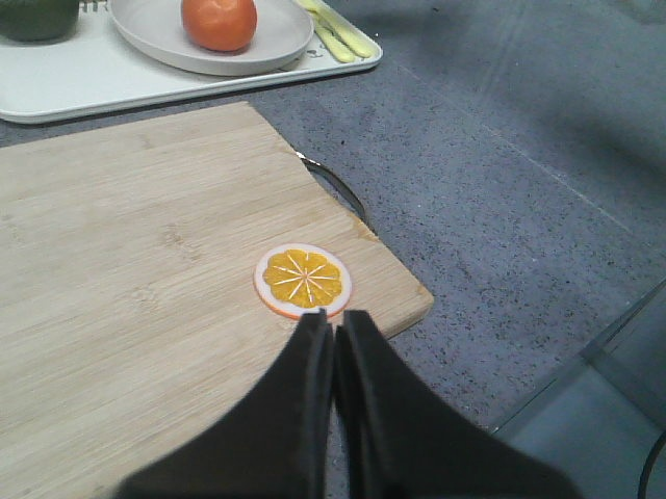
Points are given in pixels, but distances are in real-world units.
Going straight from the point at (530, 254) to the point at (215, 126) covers 10 inches.
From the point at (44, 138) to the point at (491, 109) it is 16 inches.
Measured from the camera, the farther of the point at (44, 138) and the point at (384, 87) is the point at (384, 87).
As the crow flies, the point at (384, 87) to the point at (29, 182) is 13 inches.
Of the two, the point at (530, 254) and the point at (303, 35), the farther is the point at (303, 35).
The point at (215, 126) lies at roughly 16 inches from the camera.
